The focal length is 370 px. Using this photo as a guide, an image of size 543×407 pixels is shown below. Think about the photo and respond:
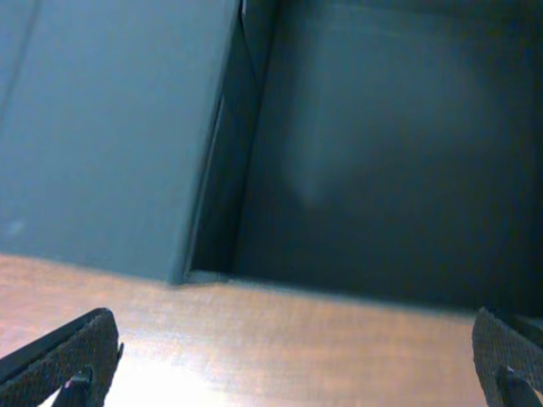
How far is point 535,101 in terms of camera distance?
8.89 inches

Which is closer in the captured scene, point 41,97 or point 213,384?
point 213,384

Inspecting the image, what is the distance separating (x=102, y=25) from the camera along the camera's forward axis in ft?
0.851

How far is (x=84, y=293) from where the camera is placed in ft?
0.724

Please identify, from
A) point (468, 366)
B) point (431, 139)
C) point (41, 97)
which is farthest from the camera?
point (41, 97)

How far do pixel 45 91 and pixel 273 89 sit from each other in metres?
0.151

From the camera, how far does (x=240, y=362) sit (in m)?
0.207

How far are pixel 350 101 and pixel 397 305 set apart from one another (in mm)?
130

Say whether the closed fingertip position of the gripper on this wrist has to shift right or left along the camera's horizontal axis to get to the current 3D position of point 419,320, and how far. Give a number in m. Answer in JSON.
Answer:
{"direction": "right", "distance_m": 0.079}

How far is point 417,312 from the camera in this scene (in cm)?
20.5

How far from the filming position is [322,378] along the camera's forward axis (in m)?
0.202

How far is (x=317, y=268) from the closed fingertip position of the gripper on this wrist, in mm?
122

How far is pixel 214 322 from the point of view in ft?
0.696

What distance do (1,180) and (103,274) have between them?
0.296 ft

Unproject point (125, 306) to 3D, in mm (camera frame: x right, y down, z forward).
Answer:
(-85, 60, 217)

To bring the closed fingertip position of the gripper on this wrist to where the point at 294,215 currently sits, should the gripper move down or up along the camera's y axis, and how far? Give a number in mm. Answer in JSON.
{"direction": "up", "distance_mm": 27}

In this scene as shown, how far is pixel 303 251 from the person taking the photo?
0.217 meters

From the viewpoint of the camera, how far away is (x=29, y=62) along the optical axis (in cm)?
25.5

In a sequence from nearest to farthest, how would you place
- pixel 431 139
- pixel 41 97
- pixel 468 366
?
pixel 468 366 → pixel 431 139 → pixel 41 97

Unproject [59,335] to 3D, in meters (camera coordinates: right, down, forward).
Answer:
(-0.044, 0.027, 0.078)

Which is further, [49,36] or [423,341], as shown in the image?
[49,36]

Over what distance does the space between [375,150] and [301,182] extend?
5.0 centimetres

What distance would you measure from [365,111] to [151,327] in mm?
185

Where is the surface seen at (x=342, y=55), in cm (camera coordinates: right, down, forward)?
(4.8, -9.9, 24.2)

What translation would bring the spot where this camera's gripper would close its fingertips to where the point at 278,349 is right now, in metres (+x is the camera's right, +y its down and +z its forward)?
(0.000, 0.048, 0.112)

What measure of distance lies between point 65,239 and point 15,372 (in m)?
0.180

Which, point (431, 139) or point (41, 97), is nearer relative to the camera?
point (431, 139)
